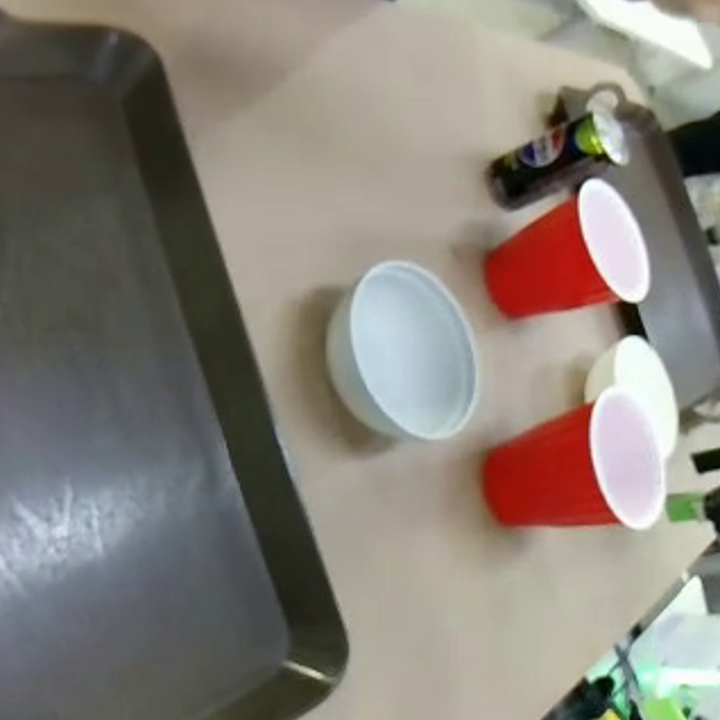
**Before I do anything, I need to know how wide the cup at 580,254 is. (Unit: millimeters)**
Around 75mm.

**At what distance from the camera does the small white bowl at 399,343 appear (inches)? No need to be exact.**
Around 22in.

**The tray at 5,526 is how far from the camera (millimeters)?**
Around 361mm.

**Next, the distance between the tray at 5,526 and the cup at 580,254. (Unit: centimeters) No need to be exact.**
Around 42cm.

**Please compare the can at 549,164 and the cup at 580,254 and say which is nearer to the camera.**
The cup.

